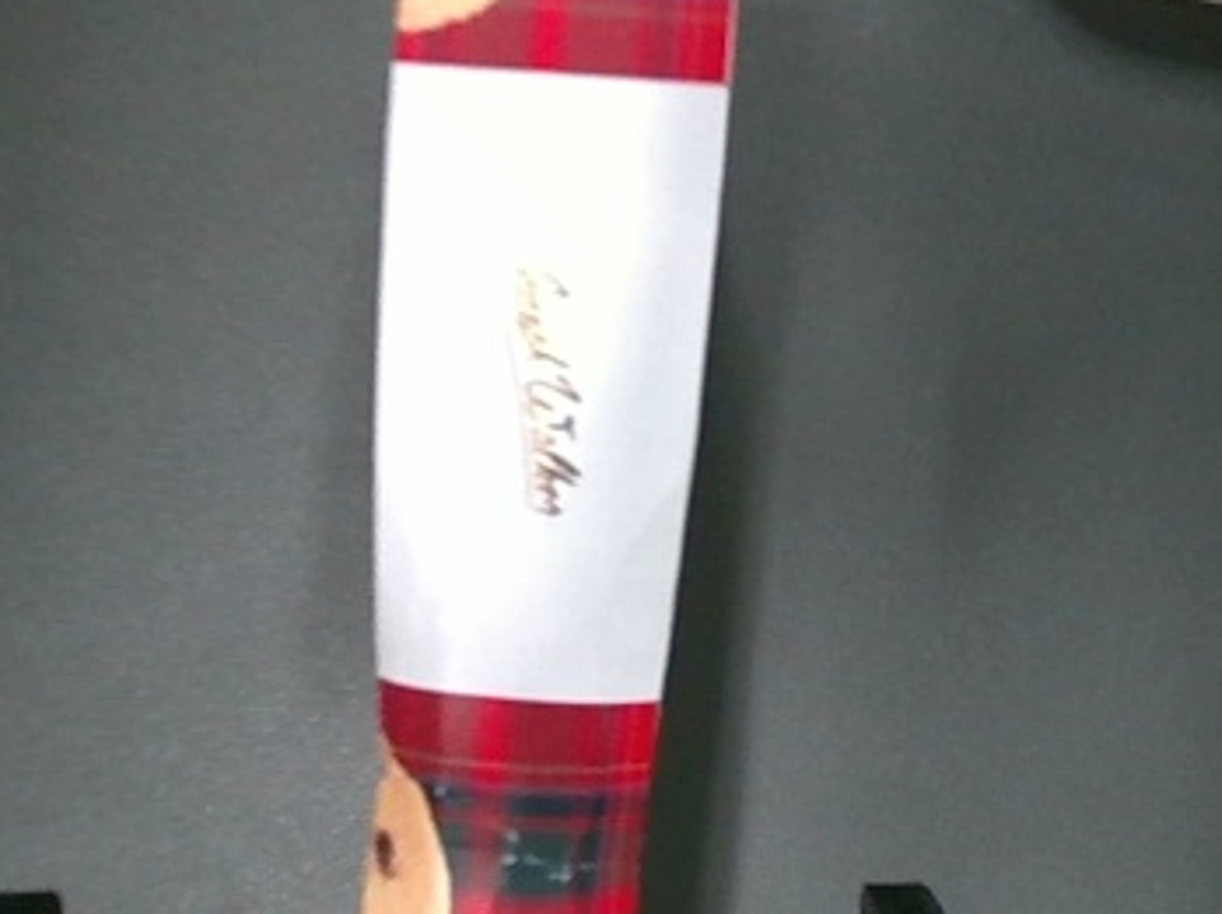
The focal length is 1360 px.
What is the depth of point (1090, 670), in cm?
23.6
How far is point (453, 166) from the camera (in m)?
0.153
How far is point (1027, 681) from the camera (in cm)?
23.7
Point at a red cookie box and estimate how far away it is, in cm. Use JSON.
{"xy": [537, 544], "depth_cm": 15.4}
